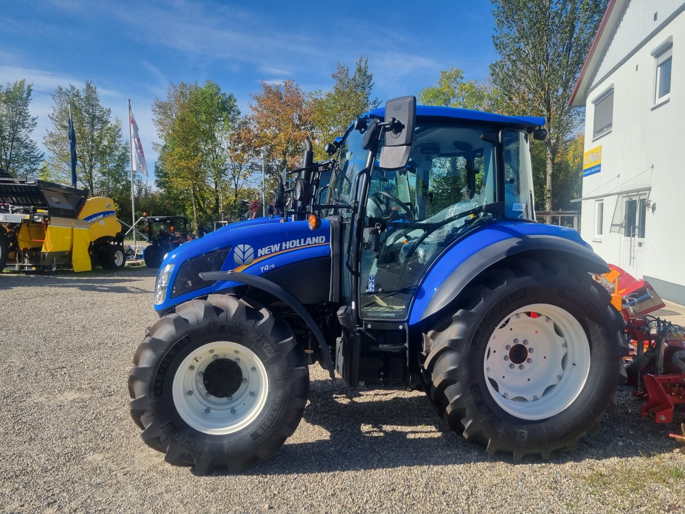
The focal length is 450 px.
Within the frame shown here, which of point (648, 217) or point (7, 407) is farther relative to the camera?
point (648, 217)

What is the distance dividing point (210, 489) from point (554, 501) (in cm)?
190

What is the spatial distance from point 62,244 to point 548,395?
12466 millimetres

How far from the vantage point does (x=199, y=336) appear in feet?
8.83

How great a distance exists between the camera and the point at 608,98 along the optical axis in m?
12.2

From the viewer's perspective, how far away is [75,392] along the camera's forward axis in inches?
161

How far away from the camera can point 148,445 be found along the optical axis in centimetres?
270

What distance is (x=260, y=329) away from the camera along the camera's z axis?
2734 mm

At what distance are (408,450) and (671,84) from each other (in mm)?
9040

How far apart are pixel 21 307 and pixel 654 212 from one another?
11941mm

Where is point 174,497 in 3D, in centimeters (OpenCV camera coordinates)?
(-93, 132, 248)

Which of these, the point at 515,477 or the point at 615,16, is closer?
the point at 515,477

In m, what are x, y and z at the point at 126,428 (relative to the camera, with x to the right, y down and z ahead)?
(-1.61, 1.27, 3.35)

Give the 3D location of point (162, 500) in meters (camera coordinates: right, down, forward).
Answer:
(-0.98, 1.33, 2.46)

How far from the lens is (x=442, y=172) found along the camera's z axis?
3143 mm

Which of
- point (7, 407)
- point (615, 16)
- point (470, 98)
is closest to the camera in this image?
point (7, 407)

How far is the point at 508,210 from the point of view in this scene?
3.27 m

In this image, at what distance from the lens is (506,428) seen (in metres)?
2.84

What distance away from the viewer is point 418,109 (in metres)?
2.99

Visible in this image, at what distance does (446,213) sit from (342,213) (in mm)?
730

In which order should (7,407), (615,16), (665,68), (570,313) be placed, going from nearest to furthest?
(570,313), (7,407), (665,68), (615,16)

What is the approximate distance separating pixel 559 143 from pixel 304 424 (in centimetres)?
2406

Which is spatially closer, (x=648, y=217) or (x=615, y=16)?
(x=648, y=217)
